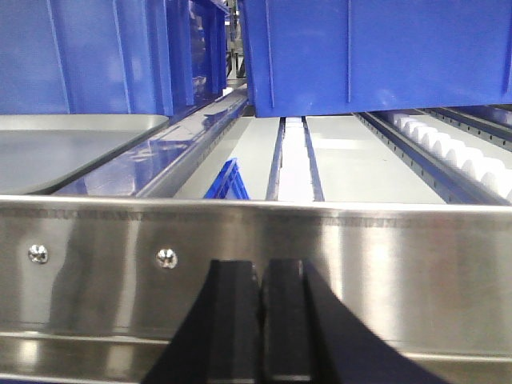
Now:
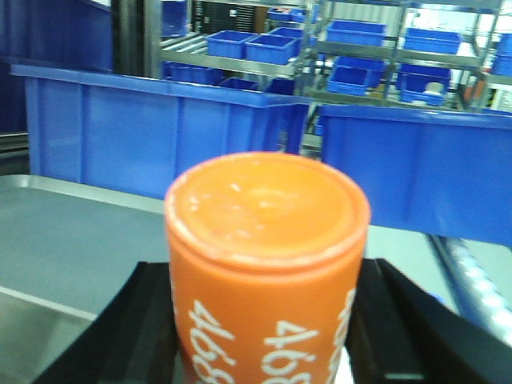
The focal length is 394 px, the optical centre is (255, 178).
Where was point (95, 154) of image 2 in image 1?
out of view
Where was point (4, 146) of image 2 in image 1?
out of view
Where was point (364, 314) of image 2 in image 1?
on the gripper
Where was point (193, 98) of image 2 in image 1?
out of view
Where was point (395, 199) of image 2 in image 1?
[333, 82]
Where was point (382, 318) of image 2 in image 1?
on the gripper
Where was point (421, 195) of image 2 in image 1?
[358, 72]
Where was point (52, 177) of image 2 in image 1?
out of view
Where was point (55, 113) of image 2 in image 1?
out of view
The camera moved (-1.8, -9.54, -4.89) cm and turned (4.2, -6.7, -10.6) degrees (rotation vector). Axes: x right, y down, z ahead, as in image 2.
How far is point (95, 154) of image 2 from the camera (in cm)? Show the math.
In image 1: out of view, so can't triangulate
Depth by eye ~ 52.2 cm
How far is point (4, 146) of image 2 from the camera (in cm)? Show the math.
In image 1: out of view, so can't triangulate
Depth by eye ~ 64.1 cm
